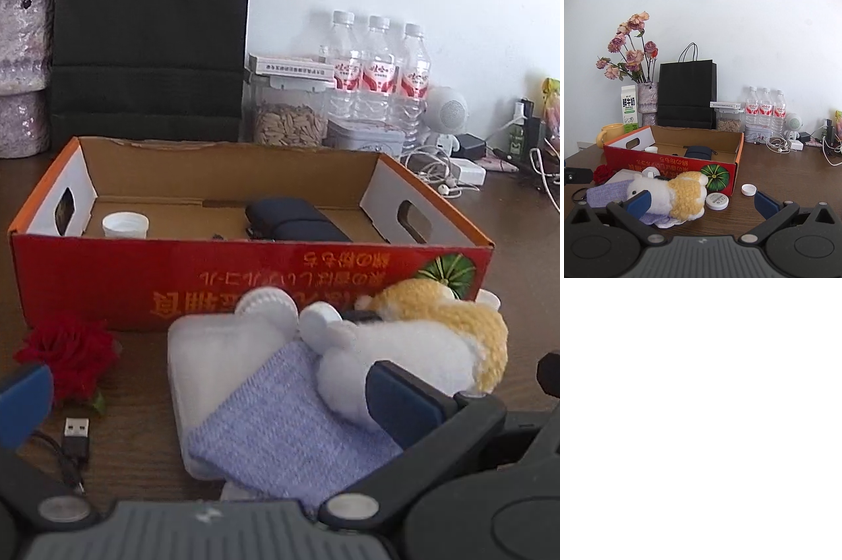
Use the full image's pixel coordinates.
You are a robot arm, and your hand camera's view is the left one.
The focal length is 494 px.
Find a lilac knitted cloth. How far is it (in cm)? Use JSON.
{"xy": [279, 436], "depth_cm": 18.9}
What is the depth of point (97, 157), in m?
0.490
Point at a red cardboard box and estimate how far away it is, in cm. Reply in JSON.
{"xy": [252, 279], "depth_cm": 30.3}
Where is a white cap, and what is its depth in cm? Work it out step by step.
Position in the image: (125, 223)
Edges: (101, 224), (149, 226)
Apparent span = √((149 - 101)² + (226 - 224)²) = 48 px
Real span ≈ 4.2 cm
Distance from the camera = focal length · real span / apparent span = 494 · 4.2 / 48 = 43.2 cm
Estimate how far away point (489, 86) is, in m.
0.771
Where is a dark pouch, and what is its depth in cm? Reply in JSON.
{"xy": [293, 218], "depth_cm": 42.6}
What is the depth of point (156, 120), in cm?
63.9
